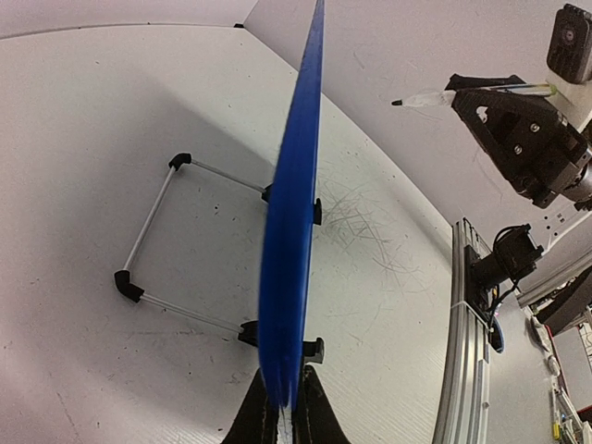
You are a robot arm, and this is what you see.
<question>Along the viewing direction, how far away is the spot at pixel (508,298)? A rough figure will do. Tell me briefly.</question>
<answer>The spot at pixel (508,298) has a depth from the camera of 26 in.</answer>
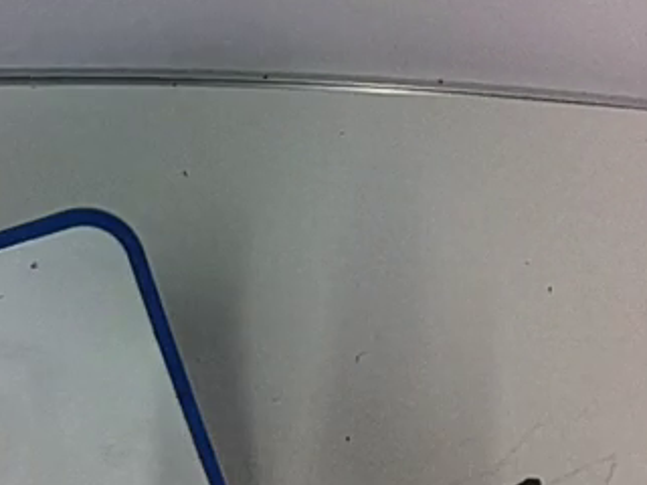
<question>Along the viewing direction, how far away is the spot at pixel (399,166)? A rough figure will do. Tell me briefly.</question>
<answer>The spot at pixel (399,166) has a depth from the camera of 20 in.</answer>
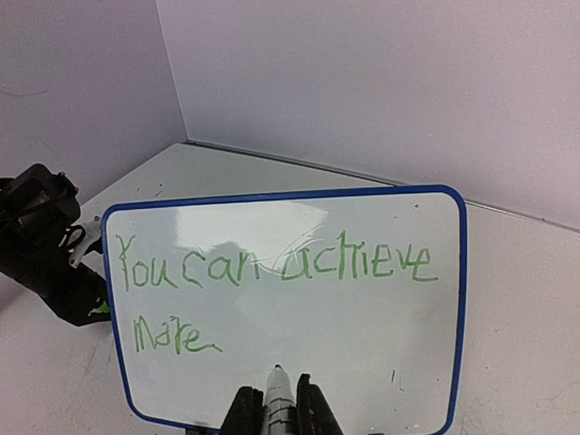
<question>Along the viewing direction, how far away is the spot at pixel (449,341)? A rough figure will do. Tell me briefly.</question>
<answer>The spot at pixel (449,341) has a depth from the camera of 10 in.</answer>
